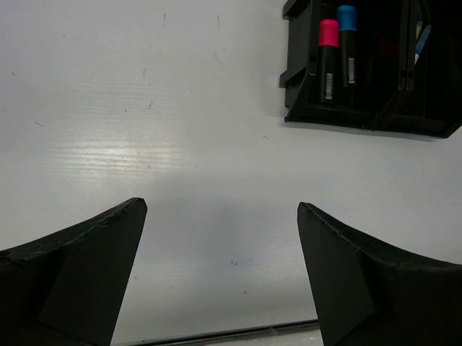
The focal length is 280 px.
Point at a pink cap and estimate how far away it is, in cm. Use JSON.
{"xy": [329, 25], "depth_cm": 35.9}
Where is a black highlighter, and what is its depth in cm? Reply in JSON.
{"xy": [347, 11], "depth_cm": 36.7}
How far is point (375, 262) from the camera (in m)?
0.07
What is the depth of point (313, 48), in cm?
29.2
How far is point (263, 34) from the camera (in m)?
0.36
